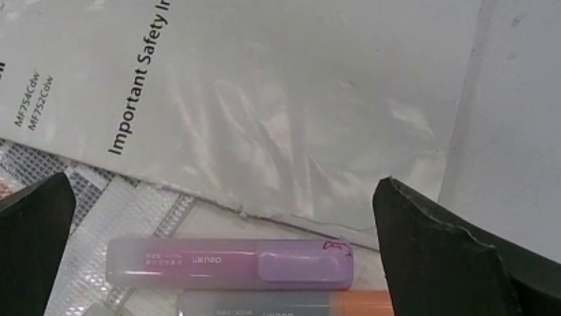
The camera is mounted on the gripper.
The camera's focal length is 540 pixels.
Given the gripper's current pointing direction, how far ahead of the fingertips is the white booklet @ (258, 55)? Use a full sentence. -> The fingertips would come level with the white booklet @ (258, 55) after a forward move of 12.3 cm.
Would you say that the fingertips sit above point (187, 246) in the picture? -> Yes.
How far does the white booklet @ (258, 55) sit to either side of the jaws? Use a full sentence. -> Lining my fingers up with the white booklet @ (258, 55) takes a sideways move of 1.3 cm to the right.
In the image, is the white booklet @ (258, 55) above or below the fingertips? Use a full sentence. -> The white booklet @ (258, 55) appears above the fingertips in the image.
